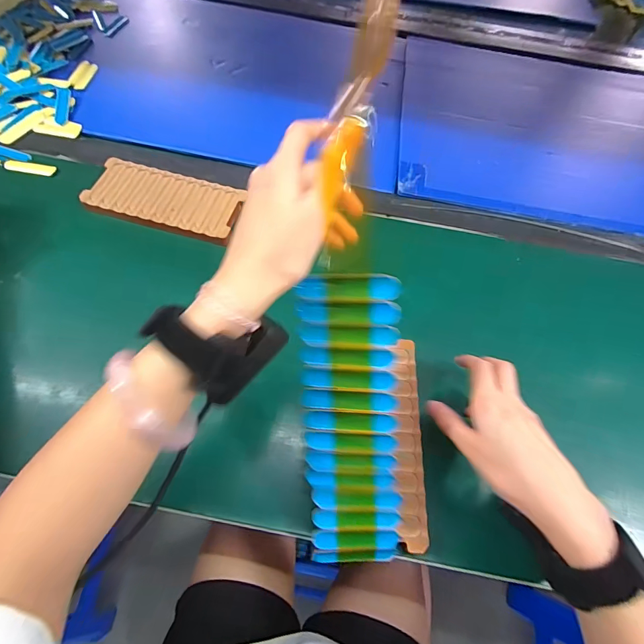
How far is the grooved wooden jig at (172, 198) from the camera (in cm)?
42.1
